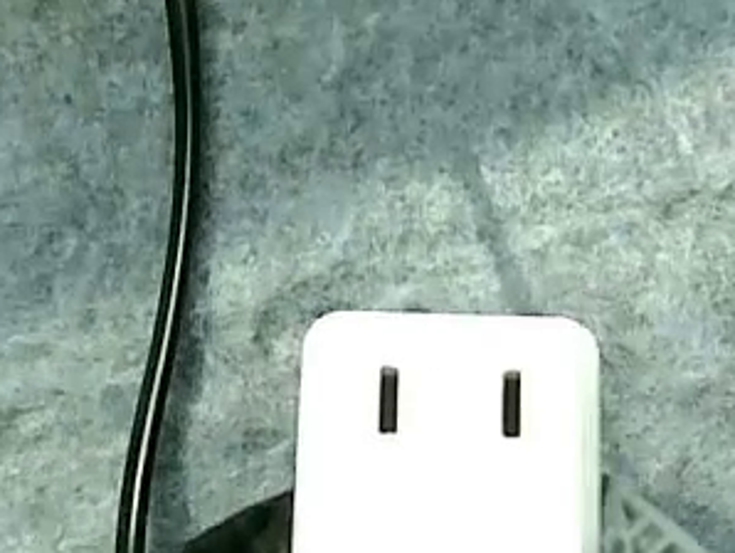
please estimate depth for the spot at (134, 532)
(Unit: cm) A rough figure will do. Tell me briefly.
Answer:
Roughly 18cm.
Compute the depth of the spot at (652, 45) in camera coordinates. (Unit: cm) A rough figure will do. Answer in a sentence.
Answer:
It's 20cm away.
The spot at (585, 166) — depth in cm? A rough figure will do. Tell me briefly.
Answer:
19cm, roughly.
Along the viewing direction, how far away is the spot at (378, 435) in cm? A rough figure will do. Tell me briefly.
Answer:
11cm or so.
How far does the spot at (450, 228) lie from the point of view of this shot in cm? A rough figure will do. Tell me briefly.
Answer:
About 19cm.
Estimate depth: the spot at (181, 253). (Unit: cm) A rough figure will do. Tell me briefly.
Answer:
Somewhere near 19cm.
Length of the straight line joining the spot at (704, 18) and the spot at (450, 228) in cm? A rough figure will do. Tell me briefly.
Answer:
Approximately 6cm.
